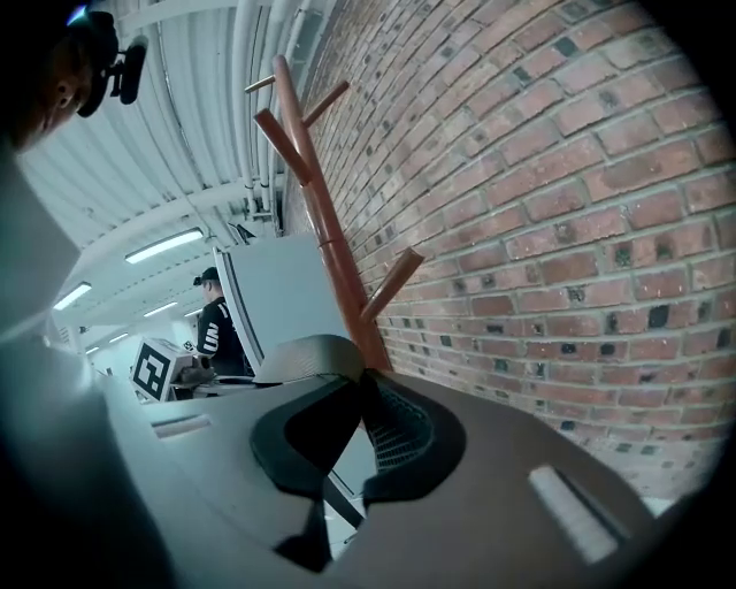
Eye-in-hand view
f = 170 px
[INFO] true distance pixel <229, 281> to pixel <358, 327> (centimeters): 67
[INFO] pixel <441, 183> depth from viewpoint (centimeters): 37
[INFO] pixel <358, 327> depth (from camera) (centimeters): 18
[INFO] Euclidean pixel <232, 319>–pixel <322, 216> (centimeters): 63
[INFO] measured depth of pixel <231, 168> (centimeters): 145
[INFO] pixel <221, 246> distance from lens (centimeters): 288
